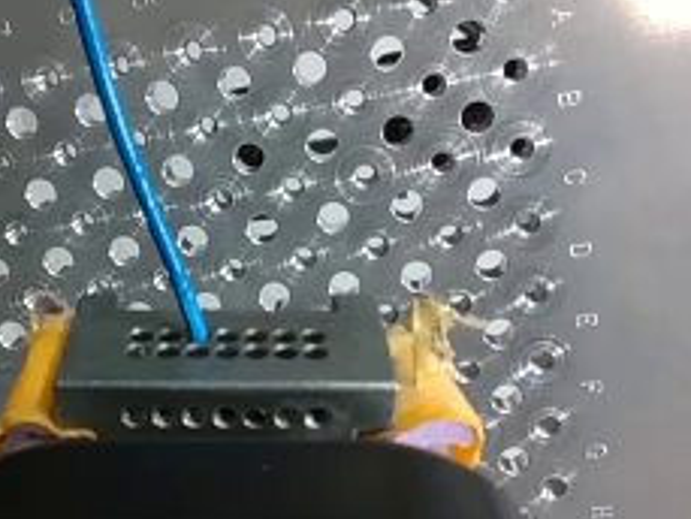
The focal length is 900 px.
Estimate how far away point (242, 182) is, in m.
0.25
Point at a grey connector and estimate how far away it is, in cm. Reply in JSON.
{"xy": [218, 393], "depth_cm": 11.3}
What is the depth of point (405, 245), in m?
0.25
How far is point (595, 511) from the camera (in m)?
0.27
